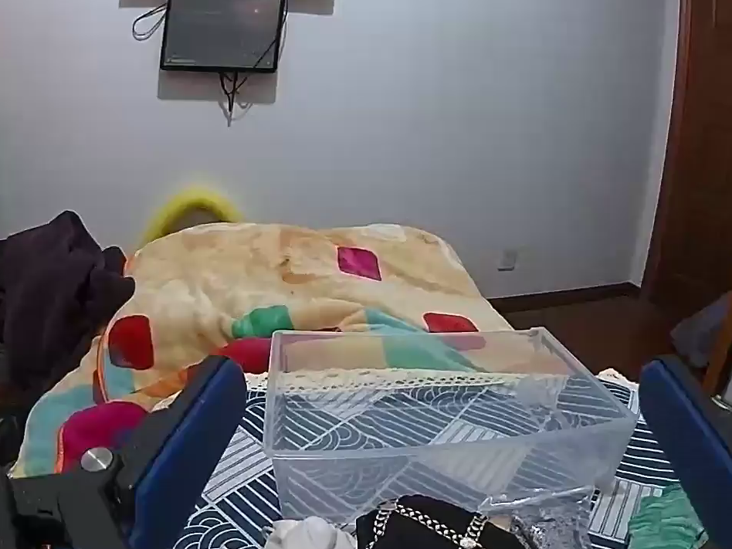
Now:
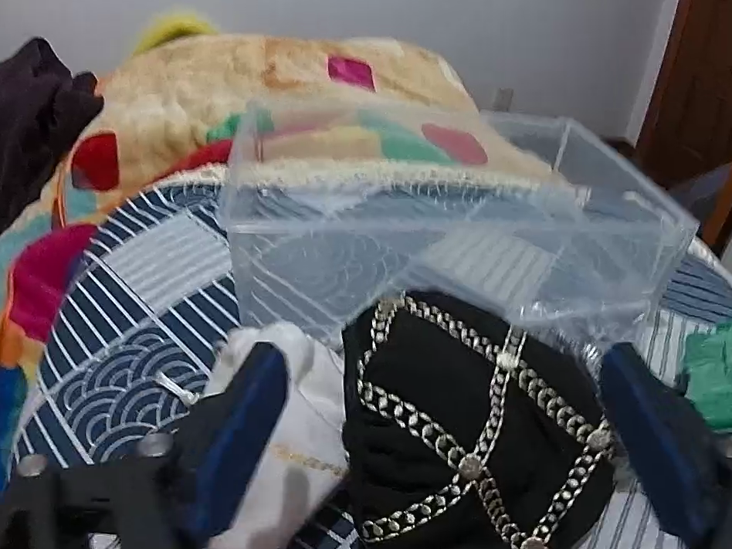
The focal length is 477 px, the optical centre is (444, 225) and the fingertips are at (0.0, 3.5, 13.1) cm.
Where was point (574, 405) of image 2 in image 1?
out of view
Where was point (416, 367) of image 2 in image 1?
out of view
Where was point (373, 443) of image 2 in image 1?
out of view
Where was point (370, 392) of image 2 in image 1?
out of view
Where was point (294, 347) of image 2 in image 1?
[321, 536]
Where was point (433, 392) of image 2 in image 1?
out of view
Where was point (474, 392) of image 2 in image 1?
out of view
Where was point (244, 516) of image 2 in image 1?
out of view
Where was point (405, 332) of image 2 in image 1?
[397, 528]
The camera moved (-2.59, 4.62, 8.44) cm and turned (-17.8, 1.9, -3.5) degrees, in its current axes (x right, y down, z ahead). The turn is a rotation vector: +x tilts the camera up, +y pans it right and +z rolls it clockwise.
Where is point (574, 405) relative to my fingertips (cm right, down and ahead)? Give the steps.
Same point in image 1: out of view, so can't triangulate
Estimated depth ≈ 16.4 cm
Right of the camera ≈ 4.9 cm
Down from the camera ≈ 6.7 cm
Offset = (right, down, depth) - fingertips = (4.9, 6.7, 16.4) - (0.0, 3.5, 13.1) = (4.9, 3.2, 3.3) cm
If I closed now, would that point be between the fingertips? no
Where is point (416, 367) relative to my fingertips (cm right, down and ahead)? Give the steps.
Same point in image 1: out of view, so can't triangulate
Estimated depth ≈ 14.5 cm
Right of the camera ≈ -0.9 cm
Down from the camera ≈ 4.5 cm
Offset = (right, down, depth) - fingertips = (-0.9, 4.5, 14.5) - (0.0, 3.5, 13.1) = (-0.9, 1.0, 1.4) cm
If I closed now, would that point be between the fingertips? maybe
